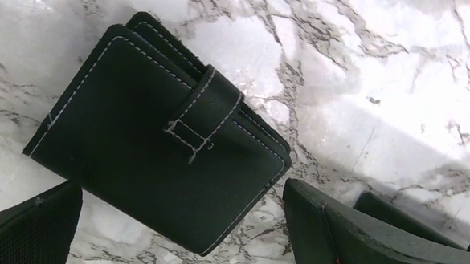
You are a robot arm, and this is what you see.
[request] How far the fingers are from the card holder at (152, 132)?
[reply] 2.6 cm
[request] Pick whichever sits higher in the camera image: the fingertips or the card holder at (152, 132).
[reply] the card holder at (152, 132)
